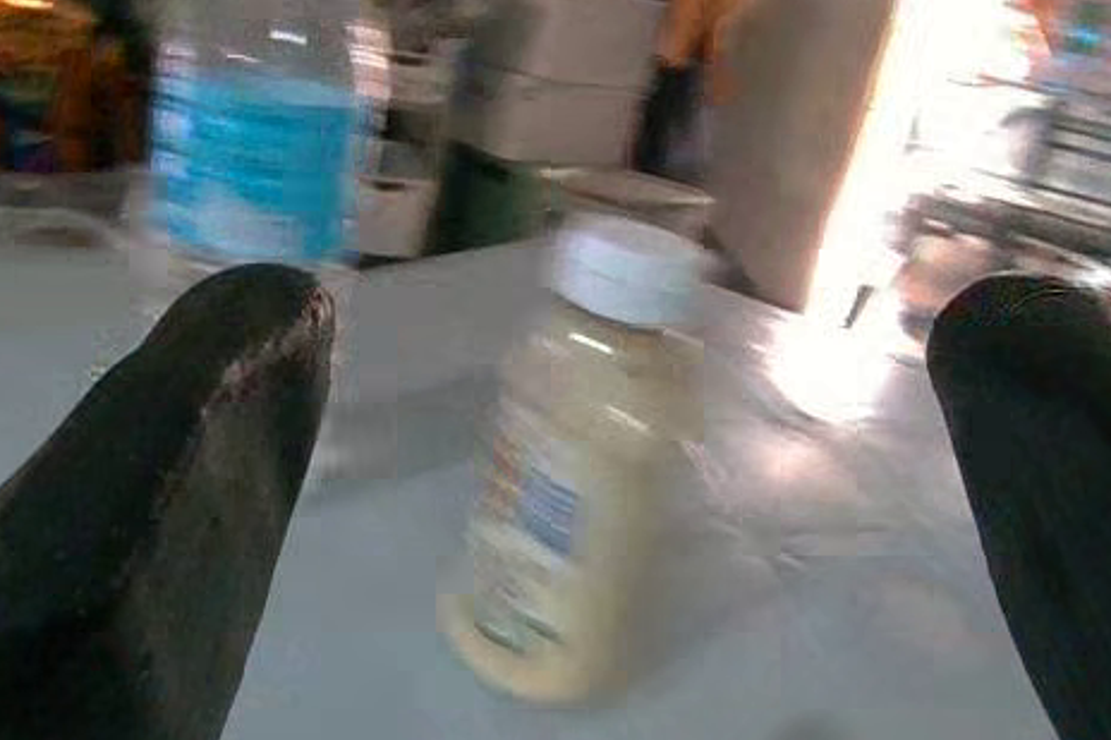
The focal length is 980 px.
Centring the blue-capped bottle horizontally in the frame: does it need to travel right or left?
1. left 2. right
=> 2.
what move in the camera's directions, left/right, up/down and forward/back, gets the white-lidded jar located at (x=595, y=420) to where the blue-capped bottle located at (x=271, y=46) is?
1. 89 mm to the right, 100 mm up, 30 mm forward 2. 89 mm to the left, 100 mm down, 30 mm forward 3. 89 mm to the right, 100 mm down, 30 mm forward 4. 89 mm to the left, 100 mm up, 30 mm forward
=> 4.
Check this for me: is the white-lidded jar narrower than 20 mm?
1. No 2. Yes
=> 1.
